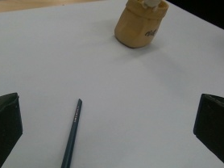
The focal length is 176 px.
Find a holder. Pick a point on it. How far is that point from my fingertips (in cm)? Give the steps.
Where the fingertips would meet: at (104, 100), depth ≈ 11.2 cm
Holder: at (139, 24), depth ≈ 30.5 cm
Ahead = object depth − fingertip depth = 30.5 − 11.2 = 19.3 cm
Right of the fingertips ≈ 7.8 cm
Down from the fingertips ≈ -12.8 cm
Total distance = √(ahead² + right² + down²) = √(19.3² + 7.8² + (-12.8)²) = 24.4 cm
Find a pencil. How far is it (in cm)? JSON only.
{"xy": [70, 141], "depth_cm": 17.6}
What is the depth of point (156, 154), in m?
0.192
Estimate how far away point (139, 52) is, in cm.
33.2
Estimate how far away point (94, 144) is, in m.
0.184
